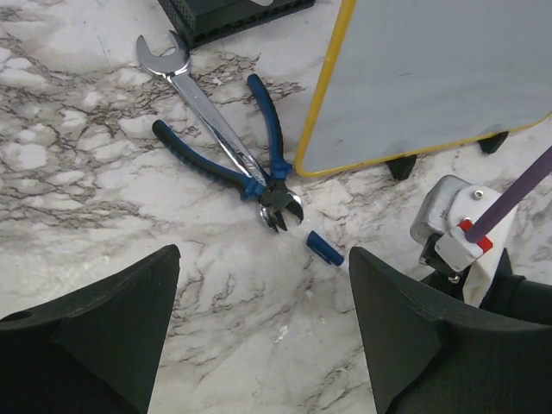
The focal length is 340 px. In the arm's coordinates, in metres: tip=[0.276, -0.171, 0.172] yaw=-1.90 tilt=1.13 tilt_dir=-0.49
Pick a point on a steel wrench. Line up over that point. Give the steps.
Steel wrench: at (197, 94)
Where the gripper would land: (212, 272)
Offset right in the picture ~ -0.022 m
Offset up in the picture ~ 0.163 m
Picture right, in the arm's axes = (cos(yaw), sin(yaw)) = (cos(-1.90), sin(-1.90)) = (-0.323, -0.946)
Picture up, in the arm's axes = (-sin(yaw), cos(yaw)) = (0.946, -0.323)
Move = offset right * picture right + offset up * picture up = -0.022 * (-0.323, -0.946) + 0.163 * (0.946, -0.323) = (0.161, -0.032) m
New position = tip + move = (0.276, -0.171) + (0.161, -0.032) = (0.437, -0.203) m
Length of the move = sqrt(0.161**2 + (-0.032)**2) = 0.164 m
Lined up to begin with (within 0.02 m)? 0.164 >= 0.02, so no
